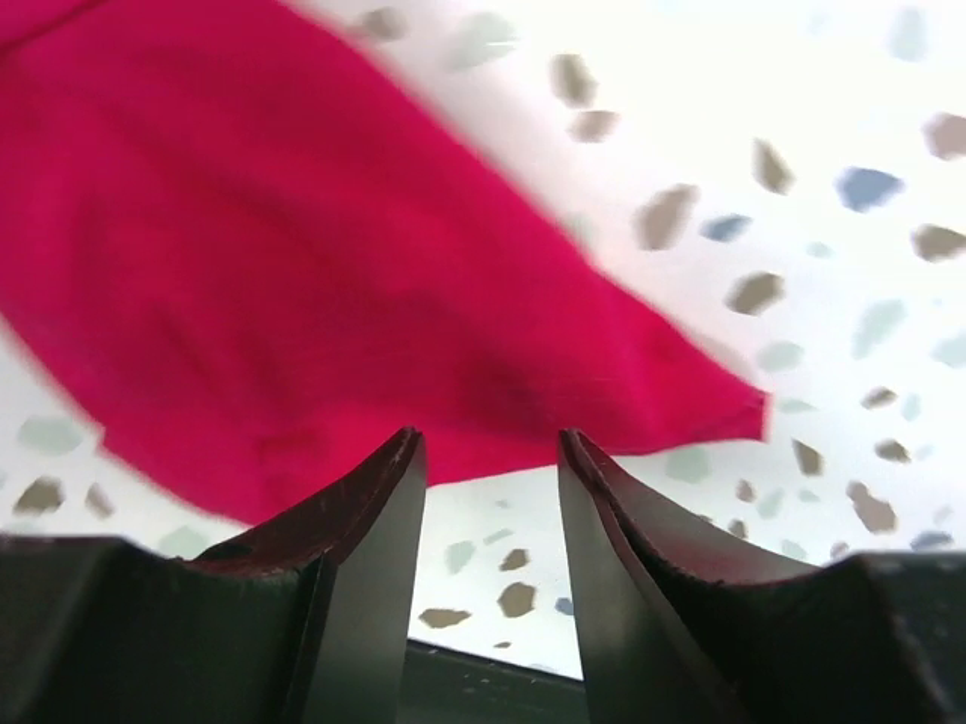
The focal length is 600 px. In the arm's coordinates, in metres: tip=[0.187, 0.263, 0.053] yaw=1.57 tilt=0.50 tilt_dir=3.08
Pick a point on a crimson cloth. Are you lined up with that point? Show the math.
Crimson cloth: at (263, 267)
Spot straight below the gripper: (486, 385)
Offset right in the image ≈ -0.062 m
Offset up in the image ≈ 0.038 m
Image right, in the arm's axes = (cos(yaw), sin(yaw)) = (cos(1.57), sin(1.57)) = (0.001, 1.000)
Image up, in the arm's axes = (-sin(yaw), cos(yaw)) = (-1.000, 0.001)
Move = offset right * image right + offset up * image up = -0.062 * (0.001, 1.000) + 0.038 * (-1.000, 0.001) = (-0.038, -0.062) m
Target = tip + move = (0.187, 0.263) + (-0.038, -0.062) = (0.149, 0.201) m
Distance to move = sqrt((-0.038)^2 + (-0.062)^2) = 0.073 m
Lined up (within 0.02 m)? 0.073 >= 0.02, so no
